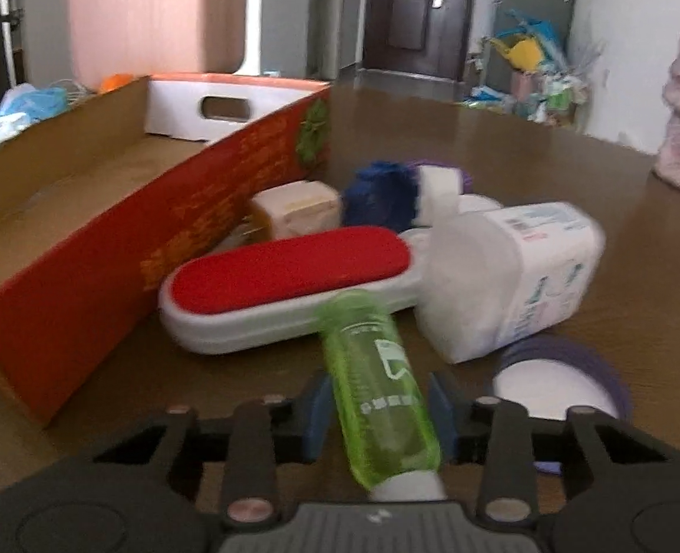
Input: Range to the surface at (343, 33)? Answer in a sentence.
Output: The surface at (343, 33) is at a depth of 3.776 m.
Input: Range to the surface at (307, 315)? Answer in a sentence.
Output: The surface at (307, 315) is at a depth of 0.195 m.
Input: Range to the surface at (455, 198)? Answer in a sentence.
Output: The surface at (455, 198) is at a depth of 0.273 m.
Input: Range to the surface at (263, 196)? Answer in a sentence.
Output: The surface at (263, 196) is at a depth of 0.245 m.
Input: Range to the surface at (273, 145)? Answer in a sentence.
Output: The surface at (273, 145) is at a depth of 0.298 m.
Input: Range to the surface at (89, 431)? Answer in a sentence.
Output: The surface at (89, 431) is at a depth of 0.158 m.
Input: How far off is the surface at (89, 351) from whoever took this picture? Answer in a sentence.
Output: The camera sees the surface at (89, 351) at a depth of 0.178 m.
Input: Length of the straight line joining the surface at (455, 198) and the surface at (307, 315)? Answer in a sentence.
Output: From the surface at (455, 198) to the surface at (307, 315) it is 0.136 m.
